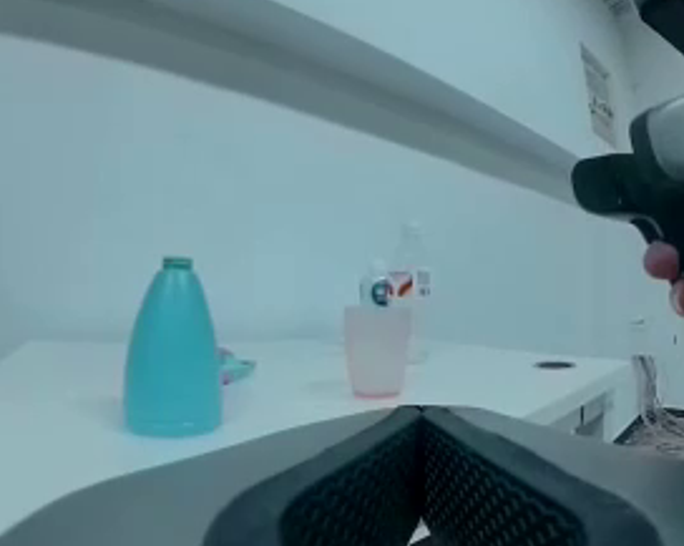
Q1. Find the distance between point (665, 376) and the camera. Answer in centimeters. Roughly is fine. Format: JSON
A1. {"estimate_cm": 183}

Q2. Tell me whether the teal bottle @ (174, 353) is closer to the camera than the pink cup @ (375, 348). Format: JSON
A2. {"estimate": true}

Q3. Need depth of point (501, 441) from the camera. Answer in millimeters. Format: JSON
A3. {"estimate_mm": 82}

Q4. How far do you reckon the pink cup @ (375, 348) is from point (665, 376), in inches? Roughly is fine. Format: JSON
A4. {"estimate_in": 98}

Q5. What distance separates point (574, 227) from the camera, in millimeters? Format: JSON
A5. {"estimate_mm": 1655}

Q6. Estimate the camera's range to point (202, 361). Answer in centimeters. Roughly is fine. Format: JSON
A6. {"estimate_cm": 32}

